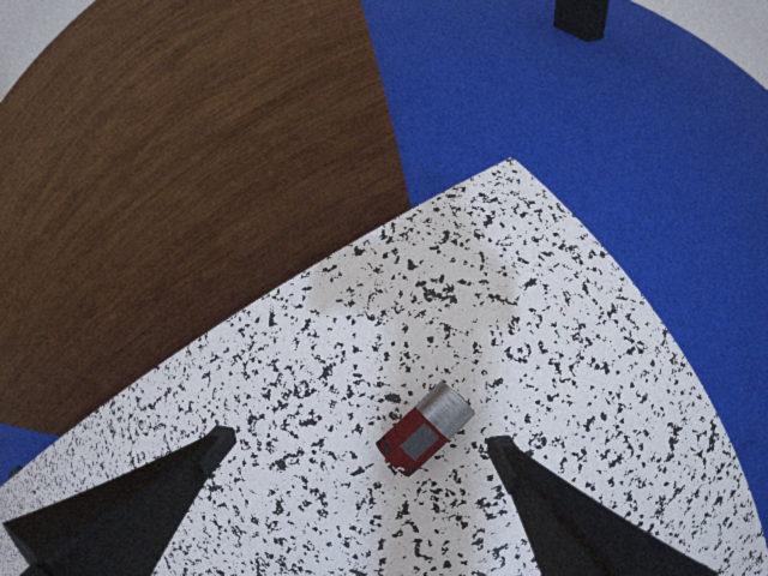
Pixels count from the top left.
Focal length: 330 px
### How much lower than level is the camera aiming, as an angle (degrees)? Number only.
63

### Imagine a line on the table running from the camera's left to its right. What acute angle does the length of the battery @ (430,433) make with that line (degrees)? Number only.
43

